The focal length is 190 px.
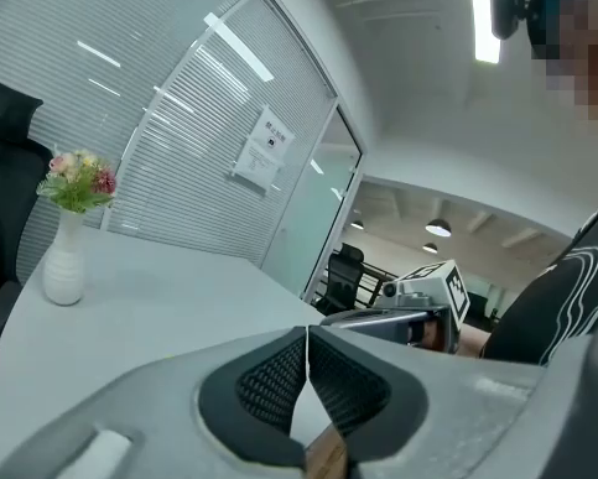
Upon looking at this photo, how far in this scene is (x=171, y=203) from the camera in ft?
2.802

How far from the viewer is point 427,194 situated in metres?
2.010

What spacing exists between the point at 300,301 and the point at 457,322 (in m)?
0.813

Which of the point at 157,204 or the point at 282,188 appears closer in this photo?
the point at 157,204

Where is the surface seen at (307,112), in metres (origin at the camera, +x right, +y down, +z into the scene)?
(0.058, -1.029, 1.330)

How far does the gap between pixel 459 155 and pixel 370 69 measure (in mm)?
1559

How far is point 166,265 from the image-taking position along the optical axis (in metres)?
0.665

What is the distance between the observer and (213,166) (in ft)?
3.157

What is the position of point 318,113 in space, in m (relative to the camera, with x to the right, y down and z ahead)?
(0.160, -1.098, 1.430)

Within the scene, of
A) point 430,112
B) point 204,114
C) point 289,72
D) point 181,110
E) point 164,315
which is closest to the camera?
point 164,315

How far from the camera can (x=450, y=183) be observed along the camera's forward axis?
1745mm

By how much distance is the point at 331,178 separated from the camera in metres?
1.951

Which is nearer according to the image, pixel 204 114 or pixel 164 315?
pixel 164 315

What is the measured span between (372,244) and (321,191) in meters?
3.859

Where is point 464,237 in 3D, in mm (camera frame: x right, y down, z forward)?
(4523, -53, 4040)

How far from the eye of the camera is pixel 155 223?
2.681ft

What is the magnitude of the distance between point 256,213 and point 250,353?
1287 millimetres

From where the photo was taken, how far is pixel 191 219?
3.166 ft

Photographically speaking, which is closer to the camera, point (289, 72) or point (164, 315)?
point (164, 315)

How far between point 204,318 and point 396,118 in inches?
125.56

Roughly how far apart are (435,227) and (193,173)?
387.3cm

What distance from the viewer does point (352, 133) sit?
1.933 meters

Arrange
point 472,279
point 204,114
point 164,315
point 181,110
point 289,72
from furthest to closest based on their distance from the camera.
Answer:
point 472,279
point 289,72
point 204,114
point 181,110
point 164,315
